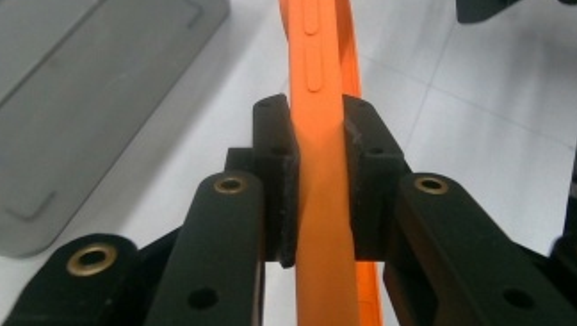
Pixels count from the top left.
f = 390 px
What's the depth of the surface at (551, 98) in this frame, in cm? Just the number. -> 29
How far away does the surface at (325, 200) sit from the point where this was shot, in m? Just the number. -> 0.09
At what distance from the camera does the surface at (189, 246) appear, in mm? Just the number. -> 62
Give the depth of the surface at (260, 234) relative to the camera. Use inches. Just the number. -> 3
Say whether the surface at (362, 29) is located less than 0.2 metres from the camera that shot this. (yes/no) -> No
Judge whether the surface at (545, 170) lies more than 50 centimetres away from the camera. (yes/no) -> No
